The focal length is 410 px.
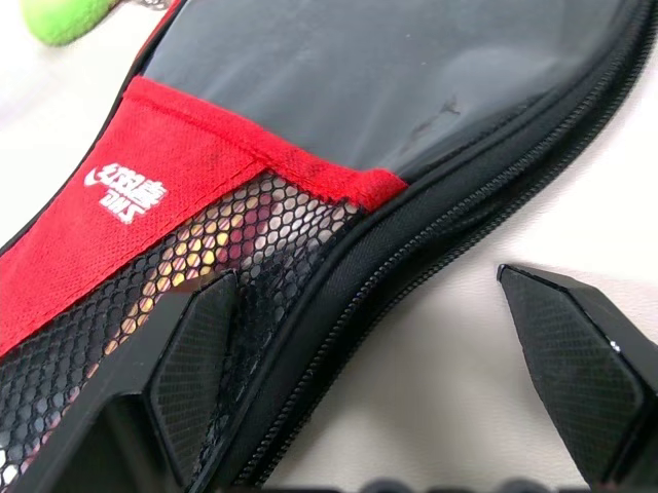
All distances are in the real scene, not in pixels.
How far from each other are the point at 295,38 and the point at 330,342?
0.341 ft

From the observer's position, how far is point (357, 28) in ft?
0.425

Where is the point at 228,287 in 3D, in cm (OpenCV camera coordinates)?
(-2.1, 0.9, 9.0)

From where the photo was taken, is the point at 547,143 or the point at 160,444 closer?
the point at 160,444

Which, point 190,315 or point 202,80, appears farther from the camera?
point 202,80

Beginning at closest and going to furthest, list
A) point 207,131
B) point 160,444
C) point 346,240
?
point 160,444 < point 346,240 < point 207,131

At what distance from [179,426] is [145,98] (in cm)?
12.2

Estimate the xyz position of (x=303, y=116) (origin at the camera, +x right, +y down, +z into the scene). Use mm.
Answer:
(-6, -39, 120)

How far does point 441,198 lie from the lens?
0.093 metres

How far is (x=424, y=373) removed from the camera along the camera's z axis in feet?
0.329

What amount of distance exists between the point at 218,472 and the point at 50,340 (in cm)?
6.4

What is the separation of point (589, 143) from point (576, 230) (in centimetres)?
2.4

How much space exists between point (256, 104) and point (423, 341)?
87 mm

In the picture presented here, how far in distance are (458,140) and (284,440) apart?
8.3cm

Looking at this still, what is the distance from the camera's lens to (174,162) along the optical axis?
127 millimetres

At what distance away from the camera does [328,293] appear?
3.50 inches

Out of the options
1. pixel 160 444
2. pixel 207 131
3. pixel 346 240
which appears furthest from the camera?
pixel 207 131

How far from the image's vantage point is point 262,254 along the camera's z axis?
0.337 feet

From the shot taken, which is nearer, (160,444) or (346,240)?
(160,444)

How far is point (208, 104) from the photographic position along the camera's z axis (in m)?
0.134

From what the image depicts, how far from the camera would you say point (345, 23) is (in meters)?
0.132

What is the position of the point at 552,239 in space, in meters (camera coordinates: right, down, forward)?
(0.058, -0.002, 0.102)

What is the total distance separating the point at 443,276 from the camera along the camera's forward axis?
4.17 inches
